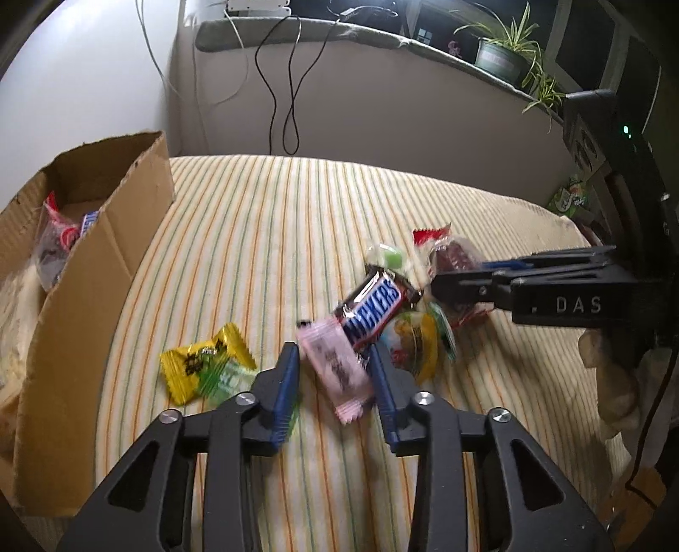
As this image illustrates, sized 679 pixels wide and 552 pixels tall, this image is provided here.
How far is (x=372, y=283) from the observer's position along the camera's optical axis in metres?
0.147

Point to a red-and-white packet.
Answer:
[59, 229]

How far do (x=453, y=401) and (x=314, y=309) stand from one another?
0.320ft

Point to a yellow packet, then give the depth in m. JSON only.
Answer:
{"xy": [199, 364], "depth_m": 0.108}

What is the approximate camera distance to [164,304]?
0.131m

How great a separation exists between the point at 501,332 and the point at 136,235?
262 millimetres

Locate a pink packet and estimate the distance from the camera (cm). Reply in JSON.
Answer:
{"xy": [331, 361], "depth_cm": 11.3}

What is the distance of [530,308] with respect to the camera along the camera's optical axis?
0.080 metres

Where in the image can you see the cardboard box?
[106,237]

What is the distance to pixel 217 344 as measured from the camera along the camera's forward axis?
11.8 centimetres

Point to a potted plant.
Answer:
(501, 55)

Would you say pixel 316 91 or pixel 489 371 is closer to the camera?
pixel 489 371

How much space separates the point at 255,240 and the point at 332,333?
0.093 m

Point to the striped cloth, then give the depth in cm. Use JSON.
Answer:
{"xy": [276, 234], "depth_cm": 18.1}

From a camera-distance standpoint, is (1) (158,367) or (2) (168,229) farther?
(2) (168,229)

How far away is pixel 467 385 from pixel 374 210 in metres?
0.158

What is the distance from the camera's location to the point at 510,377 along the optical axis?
5.49 inches

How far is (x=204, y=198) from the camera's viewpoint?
194 millimetres

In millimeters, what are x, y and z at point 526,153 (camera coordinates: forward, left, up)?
(534, -558, 373)

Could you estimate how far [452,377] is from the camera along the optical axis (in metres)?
0.136

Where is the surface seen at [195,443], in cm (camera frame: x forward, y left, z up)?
(6.1, 4.3, -5.0)

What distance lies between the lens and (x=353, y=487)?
9.1 cm

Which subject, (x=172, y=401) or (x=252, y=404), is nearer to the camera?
(x=252, y=404)
